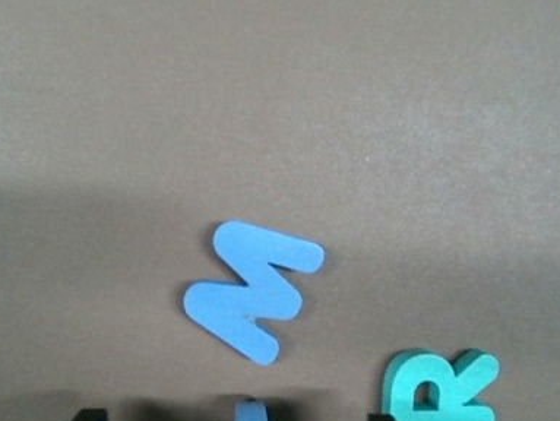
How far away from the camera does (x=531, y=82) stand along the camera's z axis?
178mm

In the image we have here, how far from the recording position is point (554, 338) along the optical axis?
181mm

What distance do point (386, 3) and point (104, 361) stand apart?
0.440 ft

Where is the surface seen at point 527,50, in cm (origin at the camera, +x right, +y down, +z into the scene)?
(7.6, -4.9, 17.7)

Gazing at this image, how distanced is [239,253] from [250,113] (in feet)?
0.134

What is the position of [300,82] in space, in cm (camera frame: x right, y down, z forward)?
(0.6, -3.7, 16.8)

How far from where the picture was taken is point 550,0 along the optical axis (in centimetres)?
17.8

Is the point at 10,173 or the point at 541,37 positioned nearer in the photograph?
the point at 10,173

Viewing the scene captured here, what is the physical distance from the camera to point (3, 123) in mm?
157

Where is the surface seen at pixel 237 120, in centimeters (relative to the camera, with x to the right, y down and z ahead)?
(-1.2, -2.6, 16.6)

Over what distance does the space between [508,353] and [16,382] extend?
0.492 feet

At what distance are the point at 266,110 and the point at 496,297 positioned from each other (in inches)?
3.64

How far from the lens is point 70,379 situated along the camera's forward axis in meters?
0.161

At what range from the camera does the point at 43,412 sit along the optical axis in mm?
160

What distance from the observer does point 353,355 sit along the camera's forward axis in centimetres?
17.2

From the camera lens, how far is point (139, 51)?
0.162m

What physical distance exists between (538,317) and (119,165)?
0.138 metres

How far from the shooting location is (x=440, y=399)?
0.169 m

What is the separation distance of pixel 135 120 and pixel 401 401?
0.113m
